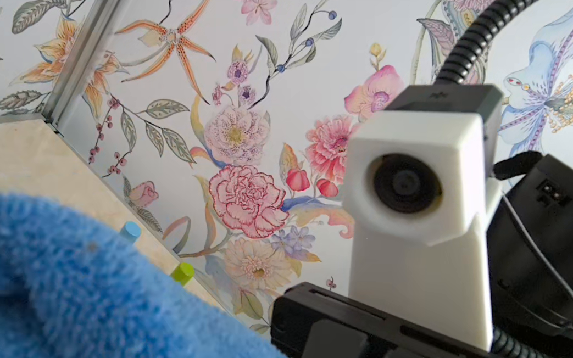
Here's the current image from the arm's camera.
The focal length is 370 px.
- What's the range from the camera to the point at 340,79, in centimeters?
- It's roughly 65.1 centimeters from the lens.
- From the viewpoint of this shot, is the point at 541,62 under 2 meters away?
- Yes
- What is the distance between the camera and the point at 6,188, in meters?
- Roughly 0.481 meters from the viewpoint.
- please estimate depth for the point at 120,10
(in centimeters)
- Close to 67.5 centimeters.
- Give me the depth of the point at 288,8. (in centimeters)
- The camera is 64.1 centimeters from the point at 288,8.
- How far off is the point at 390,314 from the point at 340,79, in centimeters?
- My estimate is 54.2 centimeters.
